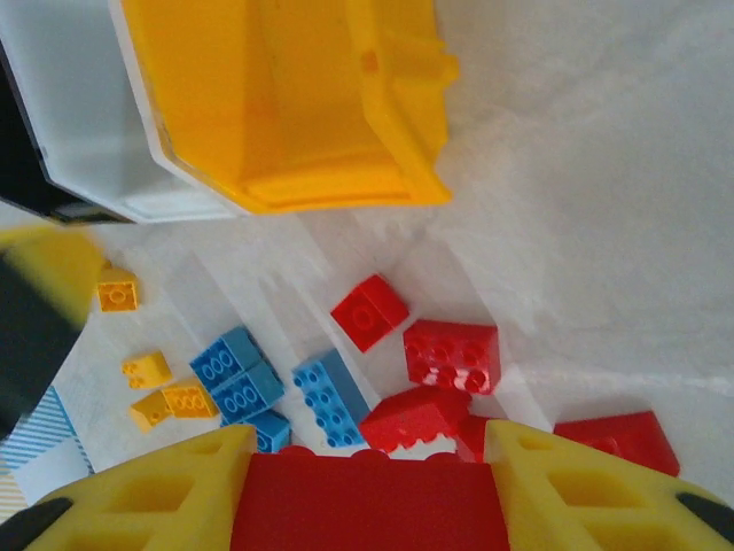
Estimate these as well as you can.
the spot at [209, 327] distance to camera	38 centimeters
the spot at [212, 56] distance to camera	22 centimeters
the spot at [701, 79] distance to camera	16 centimeters
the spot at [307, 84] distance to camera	25 centimeters
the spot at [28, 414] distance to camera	15 centimeters
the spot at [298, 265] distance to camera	30 centimeters
